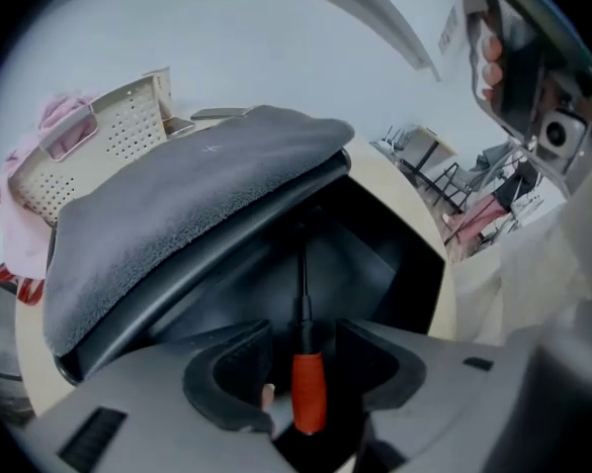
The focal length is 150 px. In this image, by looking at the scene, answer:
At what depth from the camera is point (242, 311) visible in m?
0.110

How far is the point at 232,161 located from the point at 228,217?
0.037m

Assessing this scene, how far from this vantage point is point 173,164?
0.260 ft

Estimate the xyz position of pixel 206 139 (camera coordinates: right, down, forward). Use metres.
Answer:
(-0.071, -0.077, 0.101)

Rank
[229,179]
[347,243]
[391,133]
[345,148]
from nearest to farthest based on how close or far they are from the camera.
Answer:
[229,179]
[347,243]
[345,148]
[391,133]

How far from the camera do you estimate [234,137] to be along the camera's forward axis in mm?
102

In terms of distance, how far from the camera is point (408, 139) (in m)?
1.427

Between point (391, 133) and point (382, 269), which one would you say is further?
point (391, 133)

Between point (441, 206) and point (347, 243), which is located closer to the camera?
point (347, 243)

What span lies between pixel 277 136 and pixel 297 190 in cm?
4.8

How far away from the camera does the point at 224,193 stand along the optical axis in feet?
0.222

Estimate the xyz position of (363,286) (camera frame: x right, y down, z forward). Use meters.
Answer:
(0.066, 0.049, 0.136)

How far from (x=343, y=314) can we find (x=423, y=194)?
219.2 cm

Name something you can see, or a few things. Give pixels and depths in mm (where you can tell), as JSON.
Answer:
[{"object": "screwdriver", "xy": [308, 388]}, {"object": "felt-covered lid", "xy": [199, 185], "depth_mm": 68}, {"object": "black box", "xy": [387, 262], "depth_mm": 151}]

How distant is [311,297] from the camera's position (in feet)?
0.410

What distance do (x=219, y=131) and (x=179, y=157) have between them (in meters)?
0.045

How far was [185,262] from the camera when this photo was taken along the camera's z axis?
0.059 meters

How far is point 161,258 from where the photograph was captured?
0.171 feet
